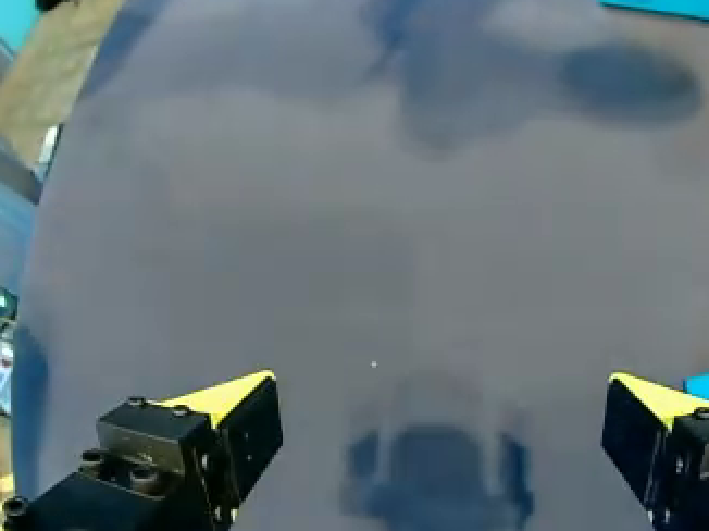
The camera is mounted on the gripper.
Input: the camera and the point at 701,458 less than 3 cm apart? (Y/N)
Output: N
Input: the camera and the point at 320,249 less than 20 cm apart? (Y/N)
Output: N
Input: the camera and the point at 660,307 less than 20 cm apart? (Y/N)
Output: N
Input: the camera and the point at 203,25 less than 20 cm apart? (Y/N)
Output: N
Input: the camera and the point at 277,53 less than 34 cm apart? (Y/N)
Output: N
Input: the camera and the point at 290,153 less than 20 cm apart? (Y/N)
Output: N
